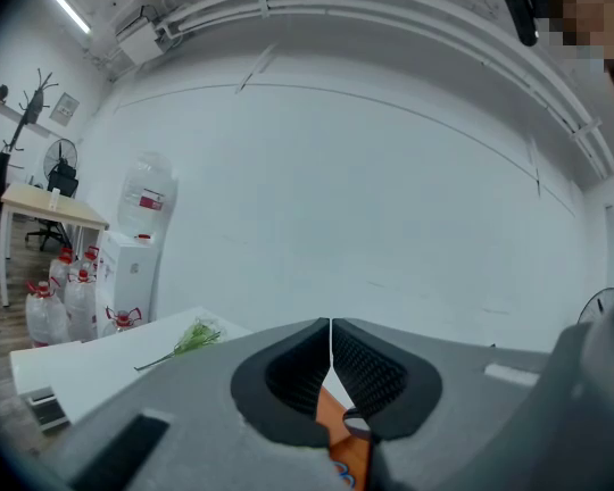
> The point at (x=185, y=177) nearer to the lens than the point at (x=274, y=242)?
No
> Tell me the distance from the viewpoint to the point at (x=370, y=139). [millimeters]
The distance from the camera to the point at (x=370, y=139) is 827mm.
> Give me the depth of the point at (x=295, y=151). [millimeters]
Along the camera's viewing axis, the point at (x=295, y=151) is 887mm out.
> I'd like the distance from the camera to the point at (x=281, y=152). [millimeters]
The range from the camera to the point at (x=281, y=152) is 899mm.
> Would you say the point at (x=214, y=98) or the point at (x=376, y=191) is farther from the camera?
Seen from the camera, of the point at (x=214, y=98) and the point at (x=376, y=191) the further one is the point at (x=214, y=98).
